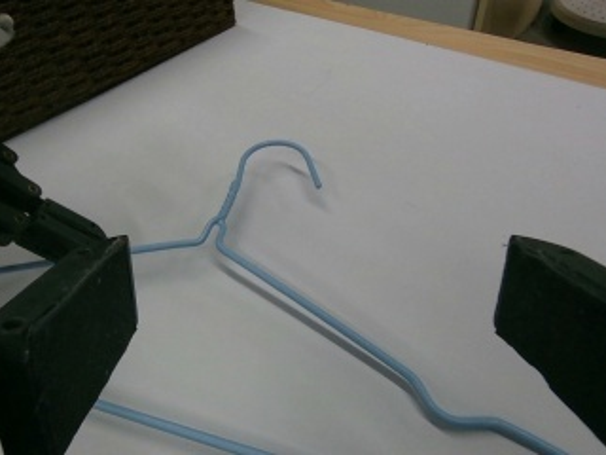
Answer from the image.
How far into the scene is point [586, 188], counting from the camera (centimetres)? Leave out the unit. 26.8
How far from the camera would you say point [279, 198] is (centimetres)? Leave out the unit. 28.2
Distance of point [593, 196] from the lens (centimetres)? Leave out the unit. 26.3
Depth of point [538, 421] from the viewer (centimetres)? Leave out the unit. 17.8
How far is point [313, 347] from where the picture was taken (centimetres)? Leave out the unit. 20.7
